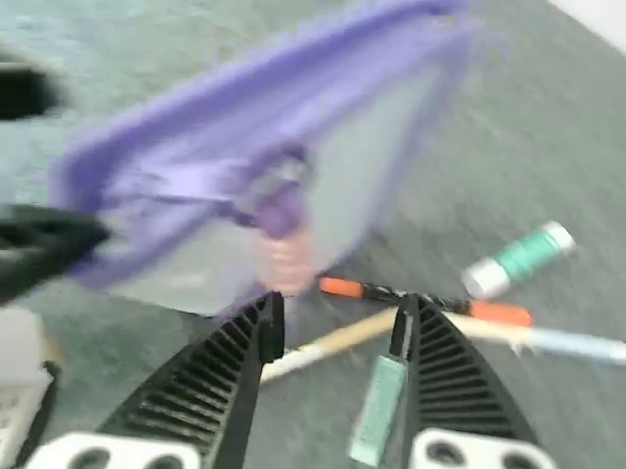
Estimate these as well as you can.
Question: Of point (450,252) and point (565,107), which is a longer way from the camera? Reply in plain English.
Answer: Between point (450,252) and point (565,107), the greater distance from the camera belongs to point (565,107).

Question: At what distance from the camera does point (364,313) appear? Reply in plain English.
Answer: The range from the camera to point (364,313) is 11.8 inches.

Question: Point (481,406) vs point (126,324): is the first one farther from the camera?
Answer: No

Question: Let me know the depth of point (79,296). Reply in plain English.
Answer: From the viewpoint of this photo, point (79,296) is 11.2 inches away.

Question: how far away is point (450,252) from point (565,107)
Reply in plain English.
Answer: Measured in 3D, the distance from point (565,107) to point (450,252) is 7.3 inches.

